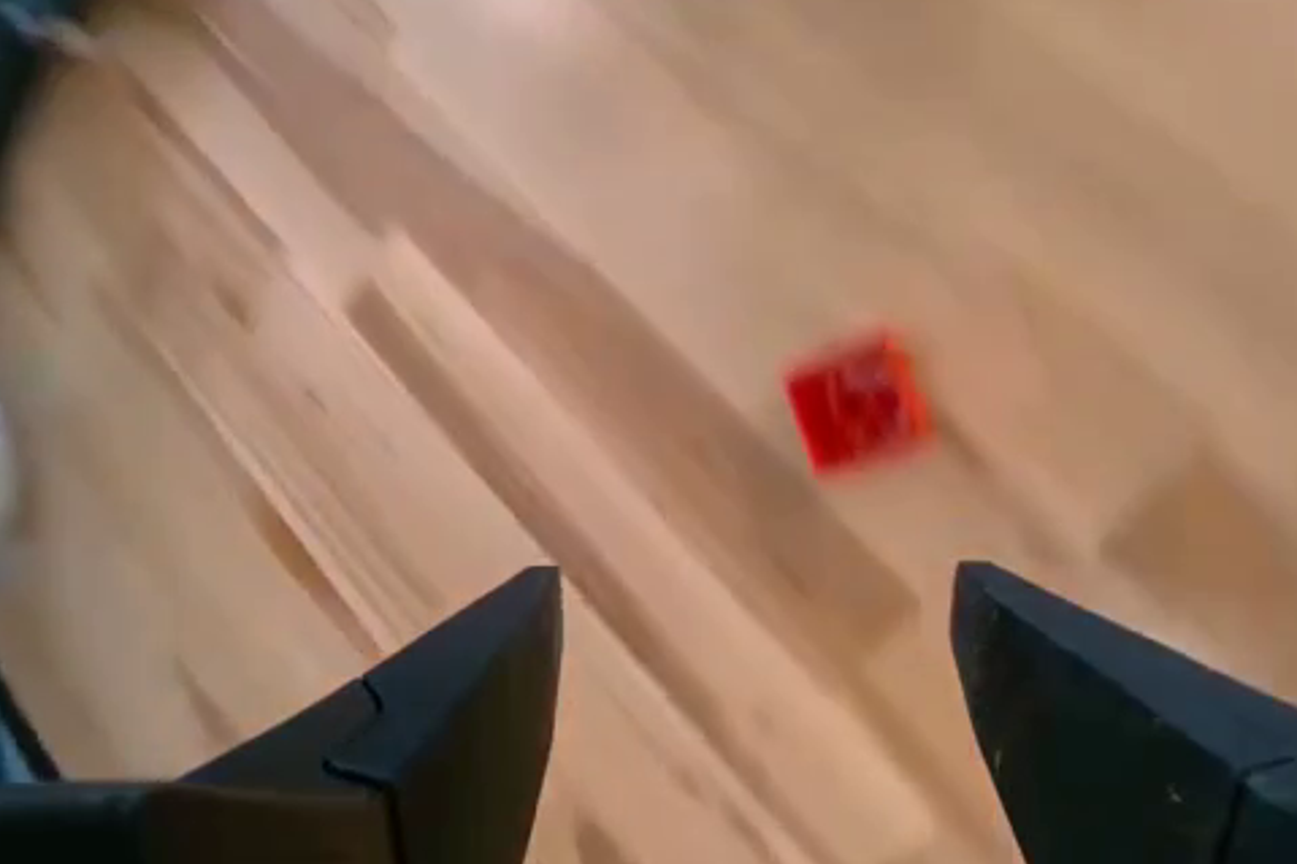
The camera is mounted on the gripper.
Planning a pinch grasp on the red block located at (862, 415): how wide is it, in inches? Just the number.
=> 1.3
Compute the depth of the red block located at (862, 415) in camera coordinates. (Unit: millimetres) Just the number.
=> 244
